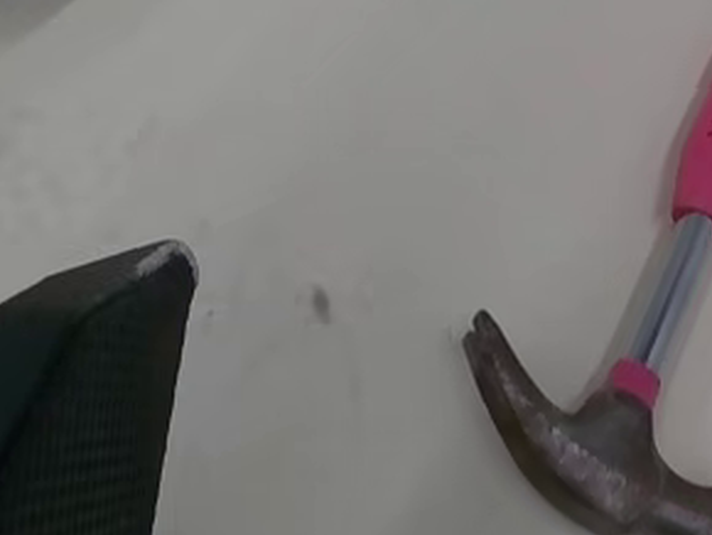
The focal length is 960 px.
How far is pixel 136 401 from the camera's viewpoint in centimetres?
8.8

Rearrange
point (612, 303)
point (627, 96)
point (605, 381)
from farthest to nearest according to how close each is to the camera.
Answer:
point (627, 96), point (612, 303), point (605, 381)

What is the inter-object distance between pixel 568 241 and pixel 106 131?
4.45 inches

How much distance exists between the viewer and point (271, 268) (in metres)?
0.221

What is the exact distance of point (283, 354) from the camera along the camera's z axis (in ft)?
0.697

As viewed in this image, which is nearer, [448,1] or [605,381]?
[605,381]

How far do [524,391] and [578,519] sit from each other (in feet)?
0.094

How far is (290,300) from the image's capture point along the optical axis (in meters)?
0.218

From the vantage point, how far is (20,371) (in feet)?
0.232

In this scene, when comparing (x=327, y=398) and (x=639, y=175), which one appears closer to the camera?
(x=327, y=398)

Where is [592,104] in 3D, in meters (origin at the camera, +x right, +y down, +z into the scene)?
(0.062, -0.043, 0.245)

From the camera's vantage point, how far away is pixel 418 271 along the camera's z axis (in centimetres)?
22.3

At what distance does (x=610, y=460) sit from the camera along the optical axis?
19.0 cm

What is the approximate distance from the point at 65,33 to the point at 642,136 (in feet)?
0.486

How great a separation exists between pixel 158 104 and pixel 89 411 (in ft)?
0.556

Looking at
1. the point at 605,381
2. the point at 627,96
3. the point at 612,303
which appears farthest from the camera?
the point at 627,96

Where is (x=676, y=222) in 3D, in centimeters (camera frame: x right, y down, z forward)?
(7.8, -1.1, 22.7)

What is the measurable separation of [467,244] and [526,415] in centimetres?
4.8

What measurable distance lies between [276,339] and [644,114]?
0.371 feet

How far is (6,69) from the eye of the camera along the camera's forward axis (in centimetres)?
23.8

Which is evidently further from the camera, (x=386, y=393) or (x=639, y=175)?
(x=639, y=175)

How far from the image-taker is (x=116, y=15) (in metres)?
0.246

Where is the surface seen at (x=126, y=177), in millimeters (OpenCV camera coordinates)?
(-53, -21, 228)
